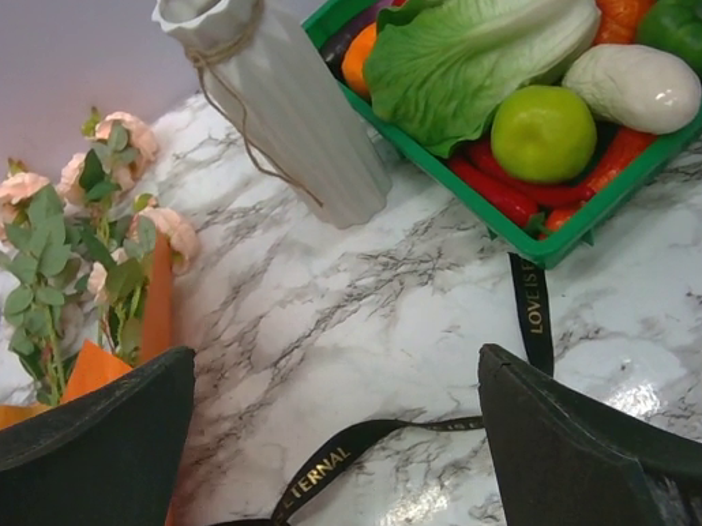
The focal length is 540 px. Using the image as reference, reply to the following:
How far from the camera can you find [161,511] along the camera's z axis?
0.397 feet

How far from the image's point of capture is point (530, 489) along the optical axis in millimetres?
101

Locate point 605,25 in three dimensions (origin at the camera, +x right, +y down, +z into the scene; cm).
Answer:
(19.6, -18.3, 41.5)

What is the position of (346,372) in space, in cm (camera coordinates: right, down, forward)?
(-0.3, 9.2, 44.6)

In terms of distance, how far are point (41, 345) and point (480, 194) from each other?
1.506 feet

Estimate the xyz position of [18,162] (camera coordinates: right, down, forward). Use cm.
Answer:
(-43.3, -13.0, 70.0)

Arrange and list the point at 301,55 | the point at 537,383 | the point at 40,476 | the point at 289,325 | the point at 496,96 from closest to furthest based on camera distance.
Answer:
the point at 40,476 → the point at 537,383 → the point at 301,55 → the point at 496,96 → the point at 289,325

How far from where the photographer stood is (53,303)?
556 millimetres

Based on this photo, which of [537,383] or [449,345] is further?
[449,345]

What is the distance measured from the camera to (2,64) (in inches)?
23.74

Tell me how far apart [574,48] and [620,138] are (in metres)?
0.075

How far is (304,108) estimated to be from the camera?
1.263 feet

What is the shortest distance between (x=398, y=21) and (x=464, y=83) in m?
0.083

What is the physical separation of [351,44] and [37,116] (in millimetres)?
409

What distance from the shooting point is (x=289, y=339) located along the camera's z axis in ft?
1.583

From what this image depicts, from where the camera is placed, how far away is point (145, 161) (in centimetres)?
66.5

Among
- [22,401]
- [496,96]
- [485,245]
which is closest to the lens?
[496,96]

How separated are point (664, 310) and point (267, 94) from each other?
311mm

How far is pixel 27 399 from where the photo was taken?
1.916 ft

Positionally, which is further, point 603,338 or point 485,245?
point 485,245

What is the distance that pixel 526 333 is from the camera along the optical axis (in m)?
0.396

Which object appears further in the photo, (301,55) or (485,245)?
(485,245)

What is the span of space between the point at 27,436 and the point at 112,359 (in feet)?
1.395
